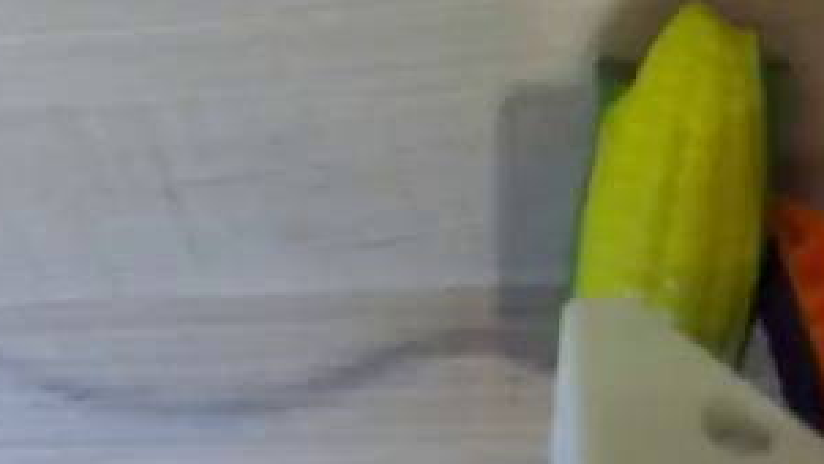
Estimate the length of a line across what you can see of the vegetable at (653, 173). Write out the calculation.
Actual size ≈ 3.1 cm
Opposite edges: (592, 164), (765, 190)
Size in the image = √((765 − 592)² + (190 − 164)²) = 175 px
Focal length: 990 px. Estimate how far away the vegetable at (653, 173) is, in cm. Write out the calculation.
Depth = focal length × actual size ÷ size in the image = 990 × 3.1 ÷ 175 = 17.5 cm
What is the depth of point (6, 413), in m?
0.229
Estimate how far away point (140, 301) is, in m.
0.214
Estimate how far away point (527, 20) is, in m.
0.183
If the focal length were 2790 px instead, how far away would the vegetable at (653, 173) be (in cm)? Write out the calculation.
Depth = focal length × actual size ÷ size in the image = 2790 × 3.1 ÷ 175 = 49.4 cm
